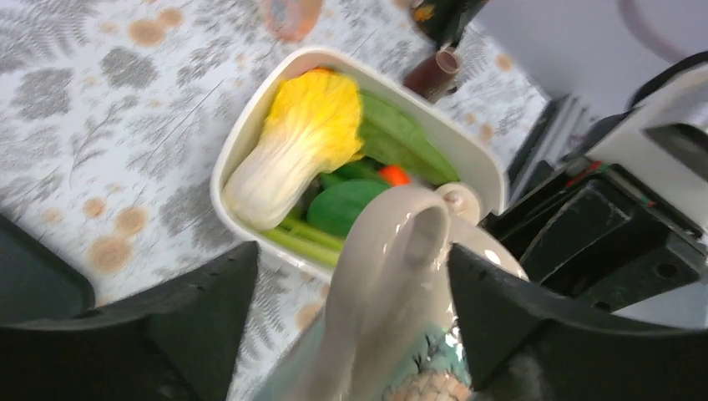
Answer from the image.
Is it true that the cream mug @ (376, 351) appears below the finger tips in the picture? Yes.
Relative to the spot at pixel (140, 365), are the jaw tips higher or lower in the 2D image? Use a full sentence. In the 2D image, the jaw tips appear higher than the spot at pixel (140, 365).
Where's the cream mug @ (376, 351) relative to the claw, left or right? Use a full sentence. The lateral correction needed for the cream mug @ (376, 351) is to the right.
